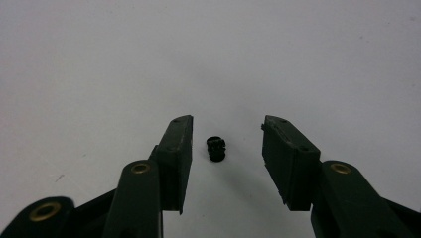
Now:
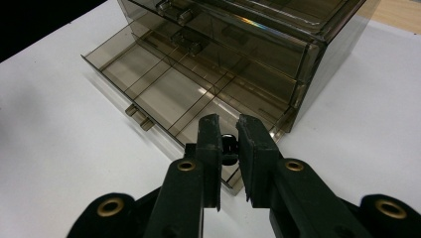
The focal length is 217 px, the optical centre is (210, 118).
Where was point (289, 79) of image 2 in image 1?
out of view
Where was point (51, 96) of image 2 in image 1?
out of view
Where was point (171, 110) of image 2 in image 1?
out of view
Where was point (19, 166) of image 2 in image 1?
out of view
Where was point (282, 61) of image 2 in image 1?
out of view
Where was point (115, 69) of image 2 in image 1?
out of view
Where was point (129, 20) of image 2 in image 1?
out of view
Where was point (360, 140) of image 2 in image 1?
out of view
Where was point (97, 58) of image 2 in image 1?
out of view
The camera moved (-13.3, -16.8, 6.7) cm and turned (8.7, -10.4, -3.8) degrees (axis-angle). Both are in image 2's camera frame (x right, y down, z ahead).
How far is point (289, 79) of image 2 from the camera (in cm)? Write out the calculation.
Match in image 1: out of view, so can't triangulate
Depth by eye ~ 14.4 cm
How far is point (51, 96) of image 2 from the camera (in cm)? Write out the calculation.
Match in image 1: out of view, so can't triangulate
Depth by eye ~ 26.0 cm
